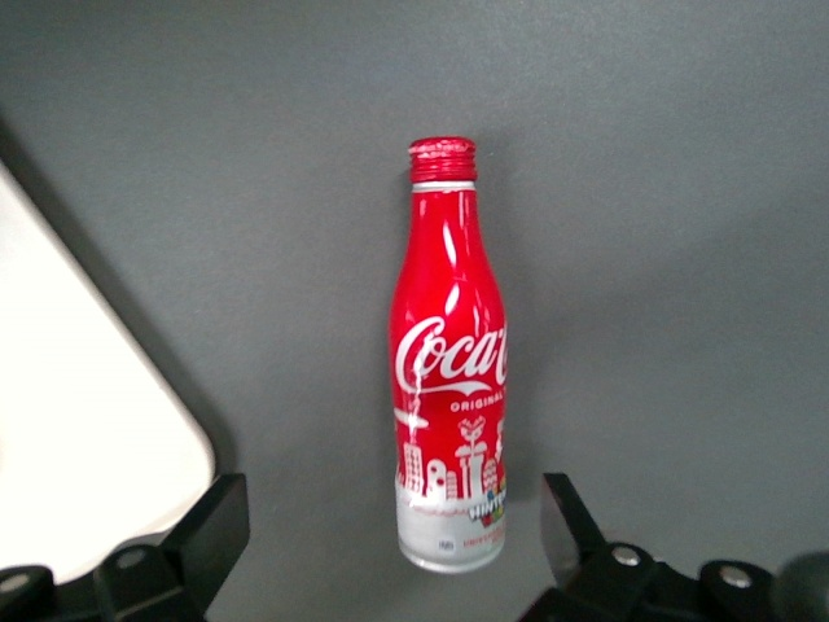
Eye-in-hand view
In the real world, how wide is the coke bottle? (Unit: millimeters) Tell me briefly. roughly 49 mm
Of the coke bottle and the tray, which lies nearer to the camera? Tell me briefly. The coke bottle is closer to the camera.
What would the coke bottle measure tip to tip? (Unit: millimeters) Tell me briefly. Around 184 mm long.
